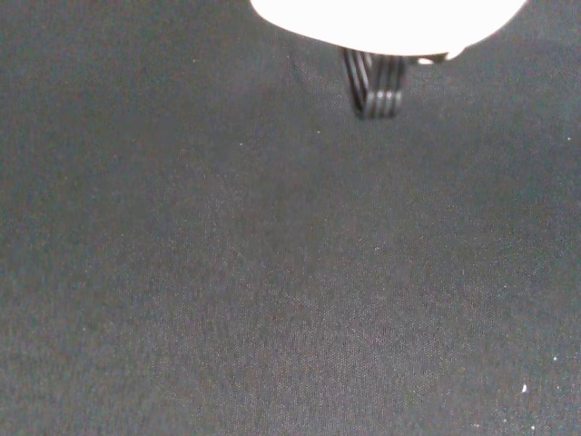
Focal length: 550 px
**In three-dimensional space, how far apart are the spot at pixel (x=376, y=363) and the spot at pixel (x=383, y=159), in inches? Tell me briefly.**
~3.2 inches

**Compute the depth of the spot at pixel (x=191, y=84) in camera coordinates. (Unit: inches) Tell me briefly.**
Close to 8.7 inches.

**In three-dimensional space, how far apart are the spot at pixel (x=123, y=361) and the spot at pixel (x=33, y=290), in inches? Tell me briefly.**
1.8 inches or so.

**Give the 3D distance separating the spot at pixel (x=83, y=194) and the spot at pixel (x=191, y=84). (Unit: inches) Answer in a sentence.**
The distance is about 2.4 inches.

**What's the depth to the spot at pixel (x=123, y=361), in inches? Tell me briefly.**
Depth: 8.7 inches.

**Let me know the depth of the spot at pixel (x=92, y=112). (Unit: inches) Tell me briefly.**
Estimated at 8.6 inches.

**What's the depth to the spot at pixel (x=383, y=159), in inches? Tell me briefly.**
Roughly 8.8 inches.

